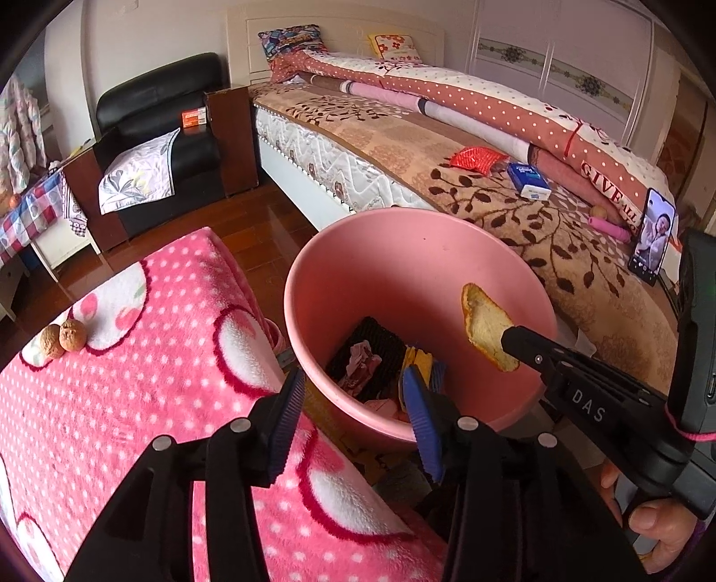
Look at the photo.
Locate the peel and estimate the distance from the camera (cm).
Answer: <486, 323>, 17.9 centimetres
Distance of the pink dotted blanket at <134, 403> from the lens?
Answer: Roughly 16.0 centimetres.
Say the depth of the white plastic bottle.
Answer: No white plastic bottle visible.
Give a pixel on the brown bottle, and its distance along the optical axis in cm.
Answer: Brown bottle not visible.
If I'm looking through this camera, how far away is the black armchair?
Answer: Roughly 93.6 centimetres.
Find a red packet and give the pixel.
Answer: <477, 158>
